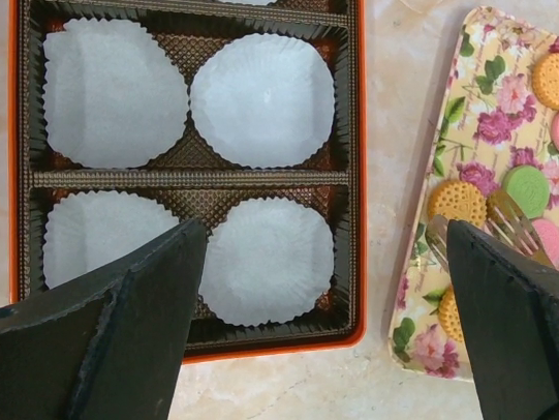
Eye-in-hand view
the floral tray at pixel column 492, row 138 along-axis distance ahead of gripper (m): 0.18
the green cookie at pixel column 525, row 183 along-axis distance ahead of gripper (m): 0.15
the green cookie at pixel column 525, row 183 offset from gripper (L/R) (m): 0.17 right
the floral tray at pixel column 492, row 138 left or right of hand: right
